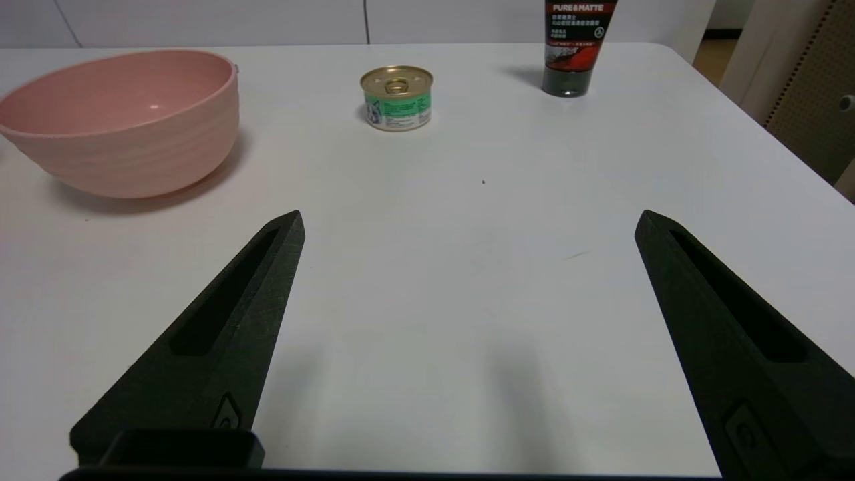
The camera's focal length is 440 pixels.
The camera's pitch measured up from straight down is 49°.
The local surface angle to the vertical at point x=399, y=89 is 82°.
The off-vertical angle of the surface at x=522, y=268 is 90°.
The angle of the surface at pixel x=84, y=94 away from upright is 17°.
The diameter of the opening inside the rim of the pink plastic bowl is 143 millimeters.
